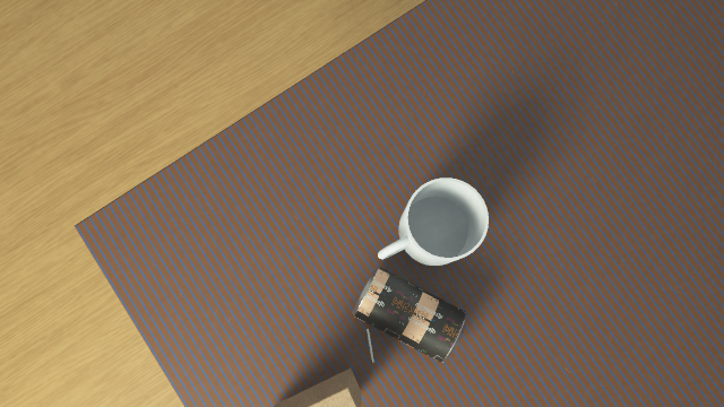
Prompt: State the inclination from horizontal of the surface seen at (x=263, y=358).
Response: 0 deg

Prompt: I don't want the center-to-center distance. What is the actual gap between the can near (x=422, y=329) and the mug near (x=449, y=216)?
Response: 0.4 inches

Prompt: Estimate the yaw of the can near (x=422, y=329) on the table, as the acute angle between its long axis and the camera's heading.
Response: 63 deg

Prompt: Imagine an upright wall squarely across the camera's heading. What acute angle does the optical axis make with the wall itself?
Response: 9 deg

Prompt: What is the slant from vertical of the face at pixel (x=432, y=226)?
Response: 90 deg

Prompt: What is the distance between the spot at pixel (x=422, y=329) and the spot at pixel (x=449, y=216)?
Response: 6.1 inches

